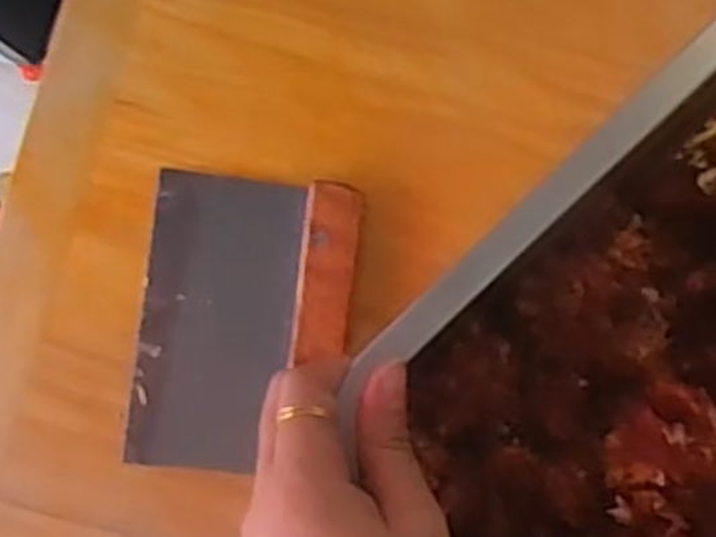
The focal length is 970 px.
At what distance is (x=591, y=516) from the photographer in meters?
0.39

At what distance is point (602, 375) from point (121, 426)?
0.25 m

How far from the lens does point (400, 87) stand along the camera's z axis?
0.51 meters

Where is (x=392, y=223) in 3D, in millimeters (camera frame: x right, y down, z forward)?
(18, -23, 504)

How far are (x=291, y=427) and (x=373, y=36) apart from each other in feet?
0.83

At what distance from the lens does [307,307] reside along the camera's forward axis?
494mm

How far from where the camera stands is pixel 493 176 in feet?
1.63

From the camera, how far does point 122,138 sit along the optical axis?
51.7 cm

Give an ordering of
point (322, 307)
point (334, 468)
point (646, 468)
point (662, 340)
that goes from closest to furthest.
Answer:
point (334, 468), point (646, 468), point (662, 340), point (322, 307)

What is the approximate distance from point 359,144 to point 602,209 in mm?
134

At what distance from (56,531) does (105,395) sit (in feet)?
0.26

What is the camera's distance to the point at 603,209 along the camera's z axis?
0.44m

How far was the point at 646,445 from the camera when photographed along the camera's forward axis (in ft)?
1.22

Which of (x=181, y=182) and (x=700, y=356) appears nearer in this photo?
(x=700, y=356)

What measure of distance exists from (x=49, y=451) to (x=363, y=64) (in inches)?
10.14

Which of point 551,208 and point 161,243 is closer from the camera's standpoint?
point 551,208

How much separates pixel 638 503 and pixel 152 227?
283mm

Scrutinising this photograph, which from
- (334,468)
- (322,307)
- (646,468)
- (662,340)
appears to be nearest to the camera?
(334,468)

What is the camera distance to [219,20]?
51.3 centimetres

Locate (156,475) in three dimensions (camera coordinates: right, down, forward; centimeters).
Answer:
(-10.7, 10.9, 51.8)

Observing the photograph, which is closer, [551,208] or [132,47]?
[551,208]

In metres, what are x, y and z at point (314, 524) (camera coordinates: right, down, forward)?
(-0.014, 0.082, 0.313)

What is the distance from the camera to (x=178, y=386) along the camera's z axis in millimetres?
516
